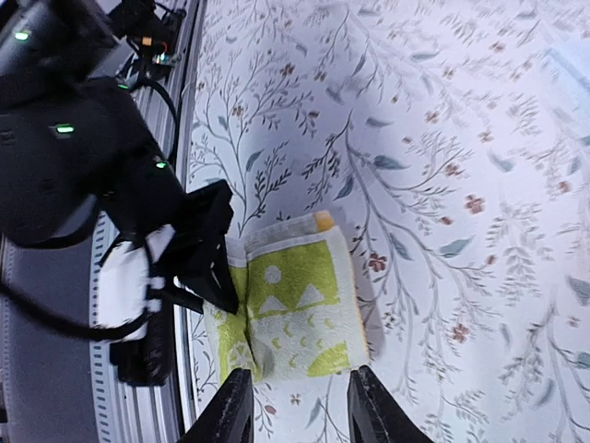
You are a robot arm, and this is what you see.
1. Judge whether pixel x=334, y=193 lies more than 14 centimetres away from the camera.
Yes.
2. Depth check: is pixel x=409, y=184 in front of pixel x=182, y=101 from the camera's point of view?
Yes.
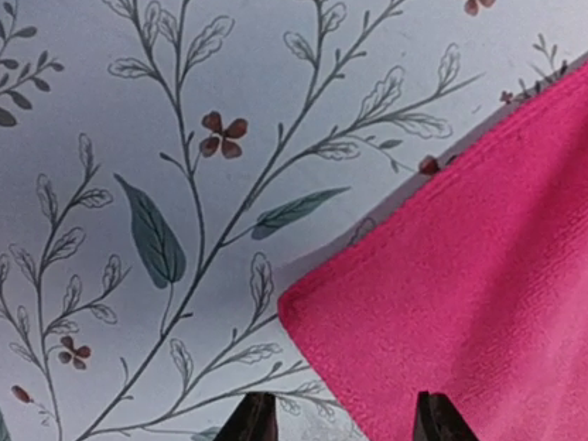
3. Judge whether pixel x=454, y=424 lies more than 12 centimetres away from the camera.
No.
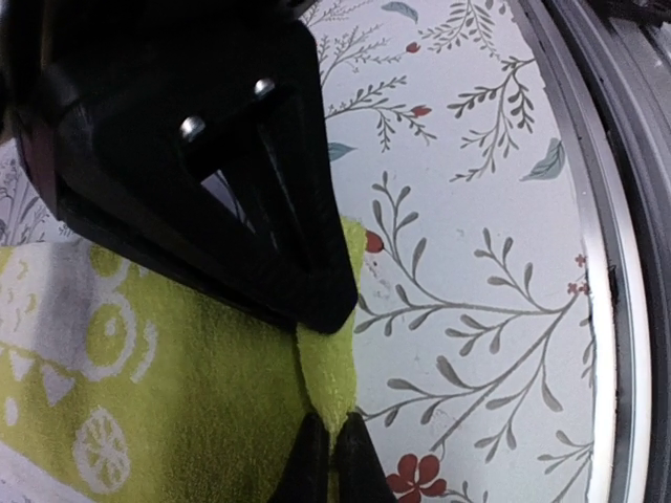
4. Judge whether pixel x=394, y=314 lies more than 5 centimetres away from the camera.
Yes.
